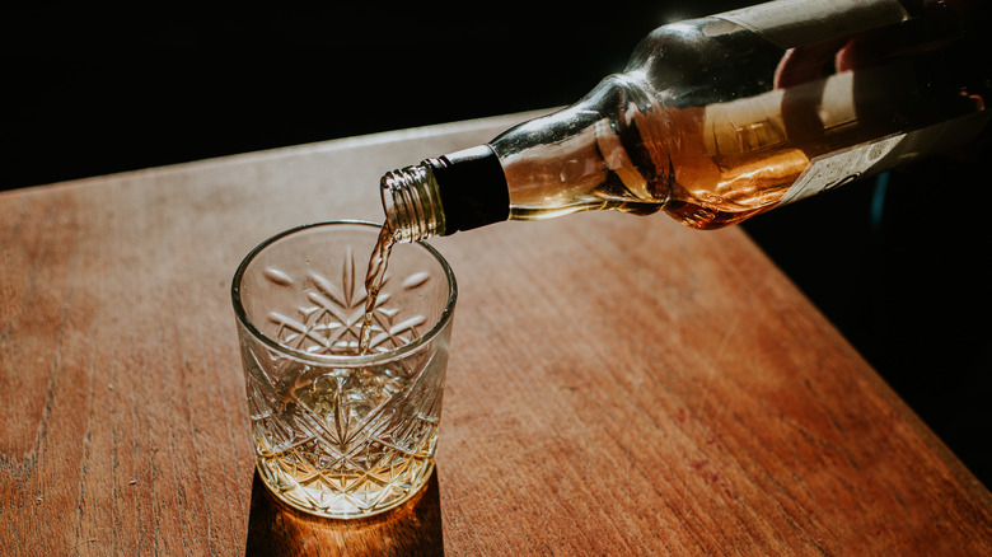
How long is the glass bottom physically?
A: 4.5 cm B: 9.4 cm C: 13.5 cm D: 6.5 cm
D
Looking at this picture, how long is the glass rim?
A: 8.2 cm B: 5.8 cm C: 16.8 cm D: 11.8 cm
A
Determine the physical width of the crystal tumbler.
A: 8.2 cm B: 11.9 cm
A
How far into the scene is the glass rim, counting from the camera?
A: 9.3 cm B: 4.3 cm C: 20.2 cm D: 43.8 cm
D
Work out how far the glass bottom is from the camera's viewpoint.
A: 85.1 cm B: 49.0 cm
B
